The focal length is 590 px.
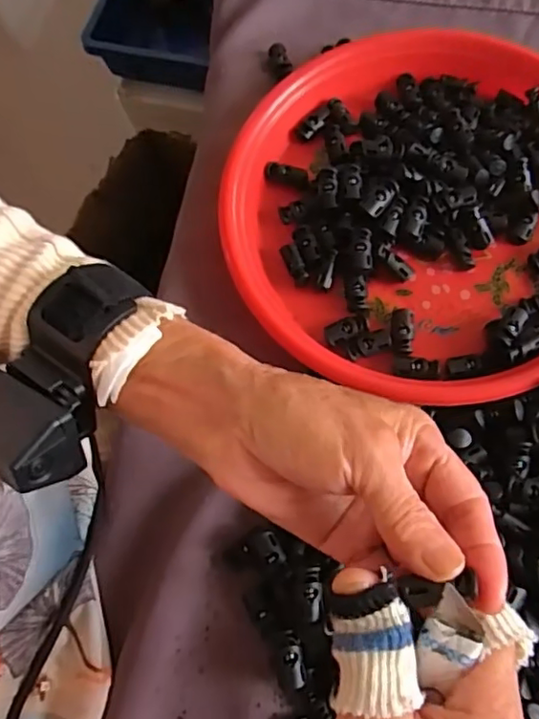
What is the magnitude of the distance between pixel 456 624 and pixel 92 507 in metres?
0.218

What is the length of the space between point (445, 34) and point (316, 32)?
103 mm

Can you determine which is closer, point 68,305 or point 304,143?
point 68,305

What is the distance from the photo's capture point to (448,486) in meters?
0.222

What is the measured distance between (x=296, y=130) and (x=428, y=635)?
1.089 feet

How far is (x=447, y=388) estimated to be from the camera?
31.4 centimetres

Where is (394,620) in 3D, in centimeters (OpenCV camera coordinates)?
(4.3, 8.5, 18.7)

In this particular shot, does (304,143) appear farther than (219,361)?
Yes

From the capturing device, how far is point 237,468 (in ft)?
0.769

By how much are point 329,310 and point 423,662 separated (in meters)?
0.217

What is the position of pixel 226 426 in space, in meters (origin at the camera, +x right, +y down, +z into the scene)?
(-0.014, 0.027, 0.235)

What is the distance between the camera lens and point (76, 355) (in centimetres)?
25.8

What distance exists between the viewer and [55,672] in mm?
310

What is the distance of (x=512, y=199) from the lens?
1.187ft

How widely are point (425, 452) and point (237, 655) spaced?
165 mm

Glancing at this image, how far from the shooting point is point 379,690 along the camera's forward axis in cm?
18.0

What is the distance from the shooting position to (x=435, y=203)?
0.360 m

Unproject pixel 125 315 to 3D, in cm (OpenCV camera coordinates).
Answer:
(-5.7, -1.8, 25.8)

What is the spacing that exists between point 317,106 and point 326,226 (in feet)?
0.313

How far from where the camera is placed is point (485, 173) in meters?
0.363
